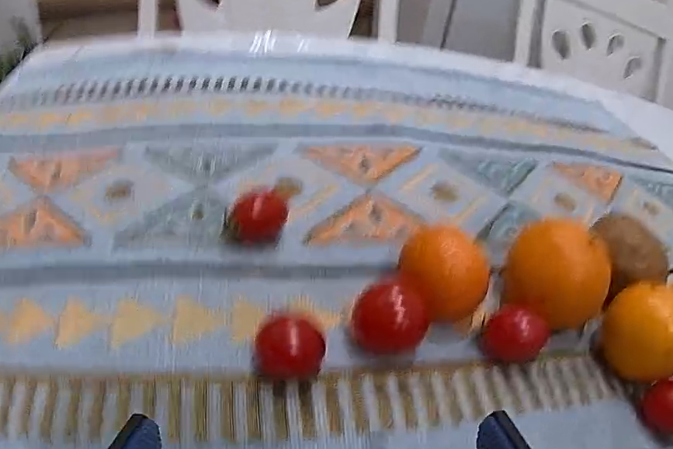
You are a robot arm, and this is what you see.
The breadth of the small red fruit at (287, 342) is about 2.8 centimeters.
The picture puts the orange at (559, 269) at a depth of 20.8 centimeters.
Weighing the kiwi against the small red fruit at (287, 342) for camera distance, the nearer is the small red fruit.
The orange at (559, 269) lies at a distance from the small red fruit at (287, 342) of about 13.3 centimeters.
